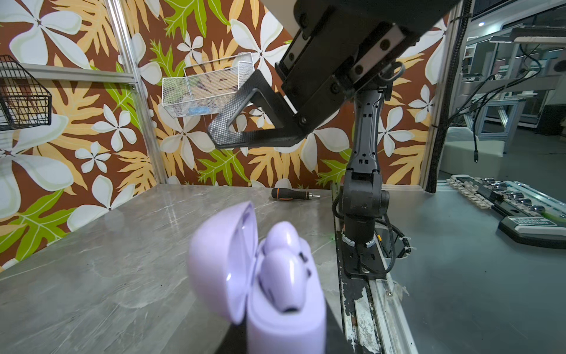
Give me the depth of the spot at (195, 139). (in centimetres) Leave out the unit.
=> 79.4
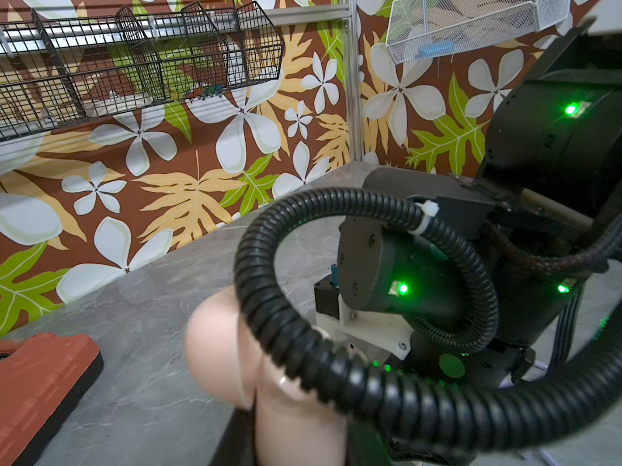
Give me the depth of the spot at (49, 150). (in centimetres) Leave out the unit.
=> 46.7
